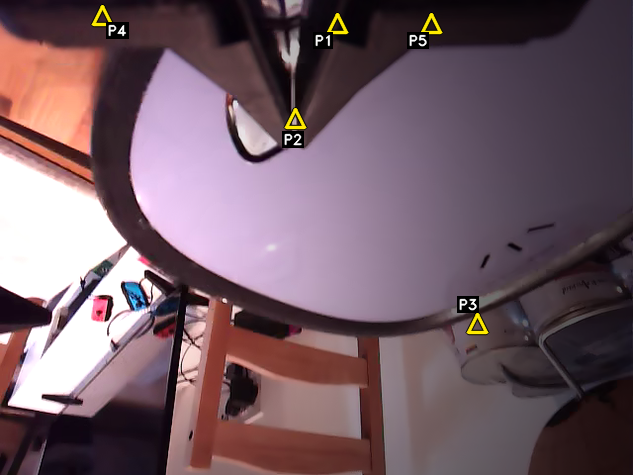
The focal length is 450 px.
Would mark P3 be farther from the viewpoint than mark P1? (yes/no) Yes
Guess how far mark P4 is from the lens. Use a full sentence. Along the camera's viewing axis, mark P4 is 52 mm out.
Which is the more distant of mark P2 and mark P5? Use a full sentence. Comparing mark P2 with mark P5, the object at greater depth is mark P2.
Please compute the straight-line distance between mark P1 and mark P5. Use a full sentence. In the real scene, mark P1 and mark P5 are separated by 22 mm, point to point.
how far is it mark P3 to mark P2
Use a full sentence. As the crow flies, mark P3 to mark P2 is 513 mm.
